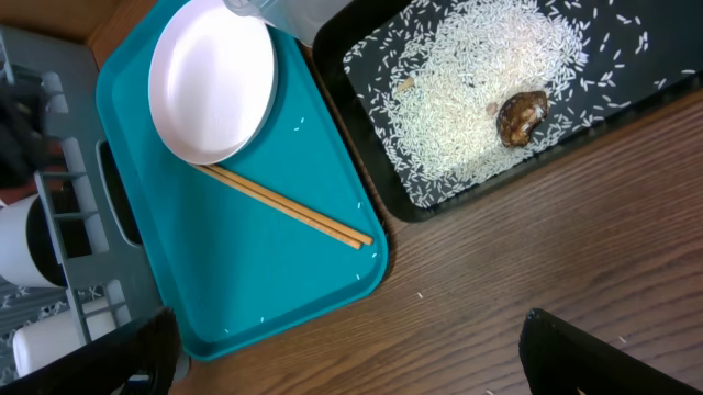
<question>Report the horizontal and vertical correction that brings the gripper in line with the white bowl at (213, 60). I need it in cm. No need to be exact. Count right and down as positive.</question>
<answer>(-16, -4)</answer>
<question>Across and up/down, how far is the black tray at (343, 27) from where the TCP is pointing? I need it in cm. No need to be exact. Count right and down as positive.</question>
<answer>(-1, -8)</answer>
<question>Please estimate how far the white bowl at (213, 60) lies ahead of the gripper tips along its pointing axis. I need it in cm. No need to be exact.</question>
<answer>36</answer>
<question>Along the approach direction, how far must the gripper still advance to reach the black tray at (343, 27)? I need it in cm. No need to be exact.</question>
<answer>27</answer>
